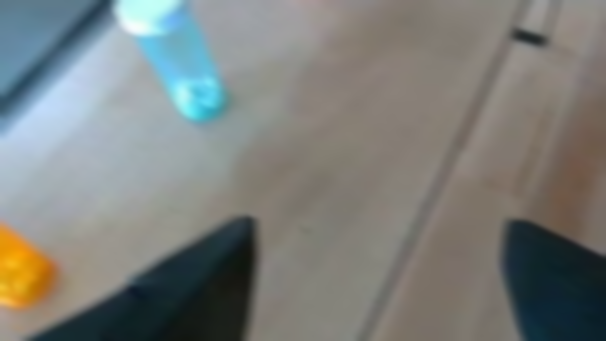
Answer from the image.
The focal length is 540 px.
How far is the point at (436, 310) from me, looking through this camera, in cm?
32.8
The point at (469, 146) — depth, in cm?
38.4
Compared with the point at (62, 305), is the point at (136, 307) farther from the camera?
No
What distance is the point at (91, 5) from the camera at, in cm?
196.0
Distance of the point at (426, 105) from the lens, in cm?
22.7
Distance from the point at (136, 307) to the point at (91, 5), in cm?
211.8
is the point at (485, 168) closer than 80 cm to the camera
Yes
